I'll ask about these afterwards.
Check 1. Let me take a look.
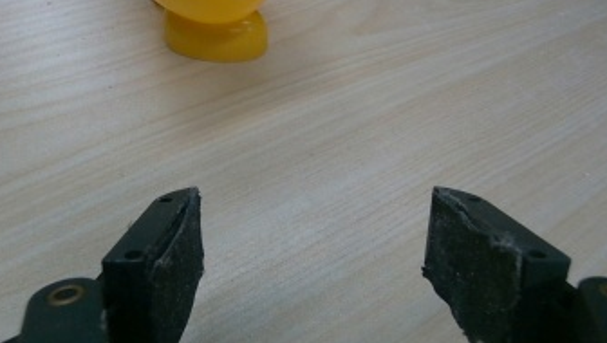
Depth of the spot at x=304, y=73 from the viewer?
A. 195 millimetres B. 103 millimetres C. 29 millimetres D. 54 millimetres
A.
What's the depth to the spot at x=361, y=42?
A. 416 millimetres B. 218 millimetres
B.
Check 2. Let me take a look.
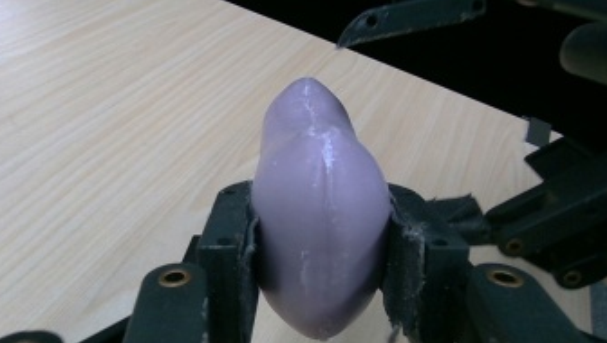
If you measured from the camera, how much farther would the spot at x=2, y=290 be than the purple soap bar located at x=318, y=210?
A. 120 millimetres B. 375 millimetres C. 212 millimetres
A.
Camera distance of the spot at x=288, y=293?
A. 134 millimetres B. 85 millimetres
B.
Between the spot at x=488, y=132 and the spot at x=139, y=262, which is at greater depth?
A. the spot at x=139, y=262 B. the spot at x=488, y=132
B.
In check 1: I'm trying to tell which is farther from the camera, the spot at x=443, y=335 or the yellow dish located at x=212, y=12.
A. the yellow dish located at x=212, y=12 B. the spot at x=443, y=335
A.
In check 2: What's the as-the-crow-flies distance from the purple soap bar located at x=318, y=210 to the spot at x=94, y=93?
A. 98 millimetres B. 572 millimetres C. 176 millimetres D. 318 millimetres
D.
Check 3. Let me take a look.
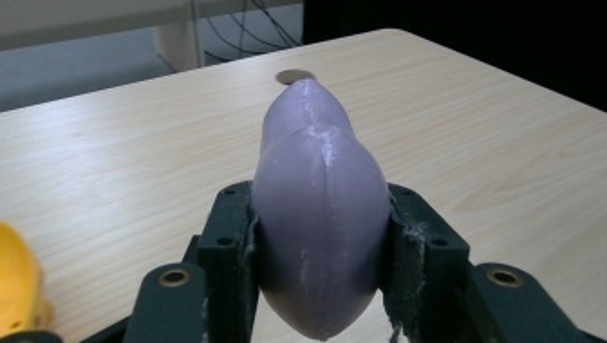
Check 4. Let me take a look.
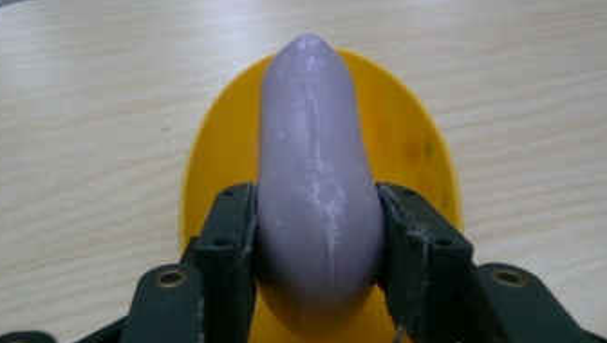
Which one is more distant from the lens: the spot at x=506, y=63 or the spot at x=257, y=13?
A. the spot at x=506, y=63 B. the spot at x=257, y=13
B.
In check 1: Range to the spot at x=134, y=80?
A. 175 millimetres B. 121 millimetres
A.
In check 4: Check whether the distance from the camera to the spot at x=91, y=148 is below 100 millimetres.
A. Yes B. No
B.
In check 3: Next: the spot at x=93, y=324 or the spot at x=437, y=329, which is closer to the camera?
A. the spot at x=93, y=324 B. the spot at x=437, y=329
B.
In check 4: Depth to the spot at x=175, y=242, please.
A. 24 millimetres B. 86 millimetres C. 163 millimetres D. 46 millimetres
C.
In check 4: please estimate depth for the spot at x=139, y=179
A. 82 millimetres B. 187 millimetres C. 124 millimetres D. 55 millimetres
B.
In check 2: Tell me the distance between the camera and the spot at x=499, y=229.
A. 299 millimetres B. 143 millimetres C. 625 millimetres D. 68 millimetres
B.
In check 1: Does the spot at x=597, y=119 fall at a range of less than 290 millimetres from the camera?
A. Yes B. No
A.
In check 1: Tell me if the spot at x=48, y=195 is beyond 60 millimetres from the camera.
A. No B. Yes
B.
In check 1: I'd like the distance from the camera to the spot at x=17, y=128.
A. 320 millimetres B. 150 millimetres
B.
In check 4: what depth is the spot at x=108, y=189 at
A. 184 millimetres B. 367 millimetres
A.
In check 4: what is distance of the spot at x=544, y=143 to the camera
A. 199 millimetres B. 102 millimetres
A.
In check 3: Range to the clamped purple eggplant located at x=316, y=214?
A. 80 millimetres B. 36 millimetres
A.
